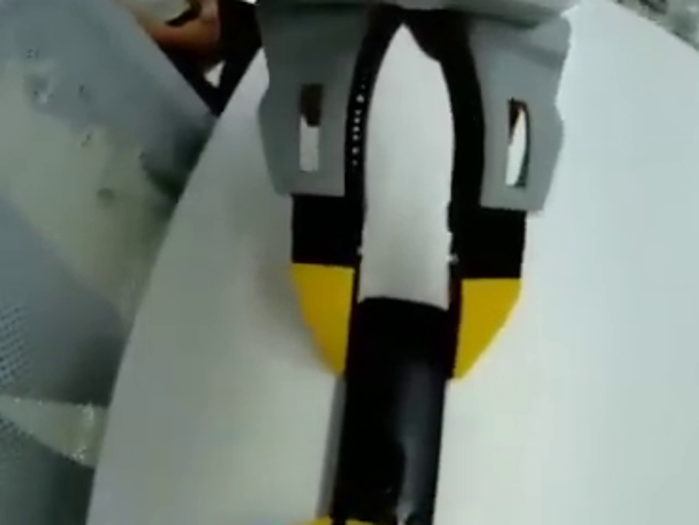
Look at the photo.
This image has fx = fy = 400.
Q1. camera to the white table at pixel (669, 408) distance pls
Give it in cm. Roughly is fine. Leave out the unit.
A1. 15

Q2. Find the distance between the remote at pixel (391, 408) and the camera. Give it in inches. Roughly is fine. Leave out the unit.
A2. 5

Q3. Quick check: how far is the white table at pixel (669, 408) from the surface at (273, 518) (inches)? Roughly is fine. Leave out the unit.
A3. 8

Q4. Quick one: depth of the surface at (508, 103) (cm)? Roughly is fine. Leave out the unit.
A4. 11

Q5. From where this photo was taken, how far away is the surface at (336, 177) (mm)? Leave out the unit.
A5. 125

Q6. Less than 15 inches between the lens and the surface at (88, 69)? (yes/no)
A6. Yes.

